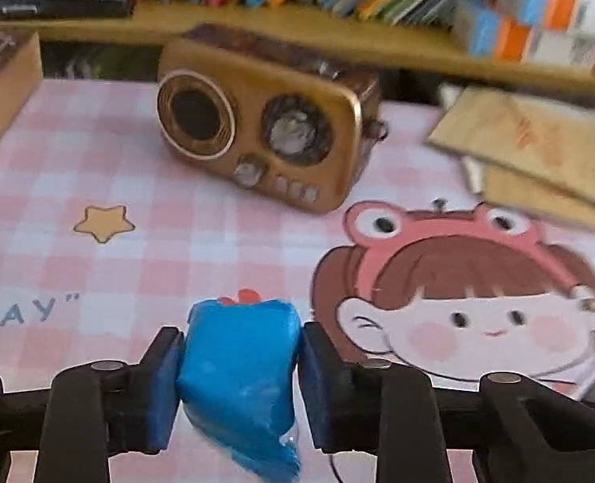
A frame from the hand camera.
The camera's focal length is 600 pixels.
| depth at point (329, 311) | 31.1 cm |
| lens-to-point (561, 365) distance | 29.8 cm |
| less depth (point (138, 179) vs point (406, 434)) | Point (406, 434) |
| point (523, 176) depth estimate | 42.5 cm |
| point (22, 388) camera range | 24.6 cm |
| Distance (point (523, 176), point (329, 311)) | 20.9 cm |
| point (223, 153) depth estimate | 36.4 cm |
